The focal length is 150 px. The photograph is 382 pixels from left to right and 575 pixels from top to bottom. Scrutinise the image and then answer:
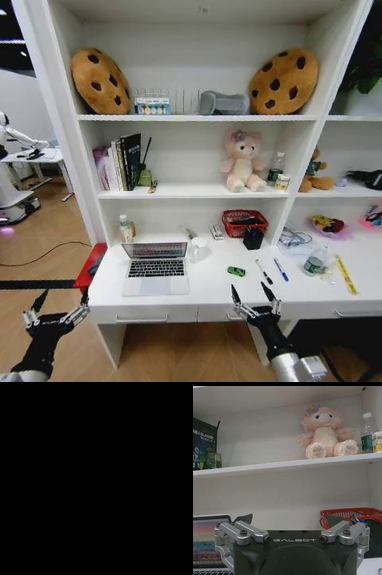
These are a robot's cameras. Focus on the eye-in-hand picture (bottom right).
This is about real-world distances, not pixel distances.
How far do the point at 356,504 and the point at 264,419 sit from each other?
64.7 cm

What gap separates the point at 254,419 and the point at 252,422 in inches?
0.59

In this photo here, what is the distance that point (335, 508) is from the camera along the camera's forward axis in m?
0.78

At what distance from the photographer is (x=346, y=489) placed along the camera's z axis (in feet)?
2.56

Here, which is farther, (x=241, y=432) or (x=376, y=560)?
(x=241, y=432)

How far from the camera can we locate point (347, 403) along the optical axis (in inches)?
30.58

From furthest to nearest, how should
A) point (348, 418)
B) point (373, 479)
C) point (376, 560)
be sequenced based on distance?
point (348, 418) > point (373, 479) > point (376, 560)

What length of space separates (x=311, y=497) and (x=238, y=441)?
49.2 centimetres

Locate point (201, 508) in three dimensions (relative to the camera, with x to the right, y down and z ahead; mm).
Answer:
(-480, 160, 845)

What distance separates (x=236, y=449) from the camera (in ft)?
2.72

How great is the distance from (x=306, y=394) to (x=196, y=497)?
79.0 centimetres

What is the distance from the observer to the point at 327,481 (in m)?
0.79

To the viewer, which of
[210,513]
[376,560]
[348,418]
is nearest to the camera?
[376,560]

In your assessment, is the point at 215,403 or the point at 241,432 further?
the point at 241,432

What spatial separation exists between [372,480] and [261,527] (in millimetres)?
593

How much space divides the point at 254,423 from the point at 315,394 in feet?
1.11

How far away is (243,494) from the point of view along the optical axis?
825 mm

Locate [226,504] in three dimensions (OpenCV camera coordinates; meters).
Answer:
(-0.333, 0.134, 0.833)

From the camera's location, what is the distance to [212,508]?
0.84m

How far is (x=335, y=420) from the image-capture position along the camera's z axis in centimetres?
68.0

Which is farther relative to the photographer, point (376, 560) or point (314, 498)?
point (314, 498)

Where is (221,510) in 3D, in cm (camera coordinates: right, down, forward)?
(-36.3, 16.7, 83.5)

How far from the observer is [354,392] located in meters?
0.74
